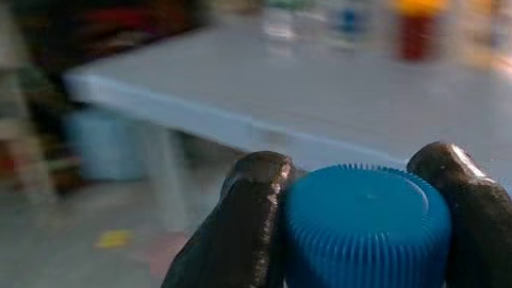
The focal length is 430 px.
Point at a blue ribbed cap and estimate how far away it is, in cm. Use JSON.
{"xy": [368, 229], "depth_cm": 6.6}
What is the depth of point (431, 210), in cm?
7.0
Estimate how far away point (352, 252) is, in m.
0.064
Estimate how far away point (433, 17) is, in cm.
47.9
